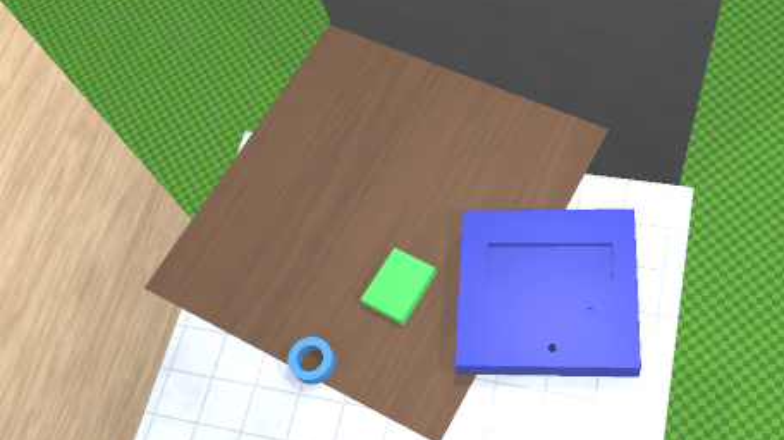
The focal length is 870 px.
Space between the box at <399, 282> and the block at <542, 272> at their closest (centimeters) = 3
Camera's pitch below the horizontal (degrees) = 61
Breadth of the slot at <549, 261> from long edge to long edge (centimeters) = 5
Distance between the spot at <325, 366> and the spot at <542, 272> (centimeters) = 27
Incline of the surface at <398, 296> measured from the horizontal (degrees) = 0
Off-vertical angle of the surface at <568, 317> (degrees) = 90
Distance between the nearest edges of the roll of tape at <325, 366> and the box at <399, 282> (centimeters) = 7
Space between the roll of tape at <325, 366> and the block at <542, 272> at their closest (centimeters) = 15
